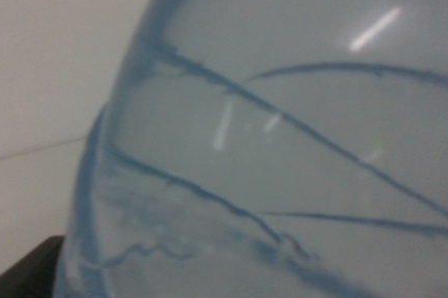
The z-distance from the camera to the bottle is 0.263 m.
In this image, the bottle sits on the gripper's right.
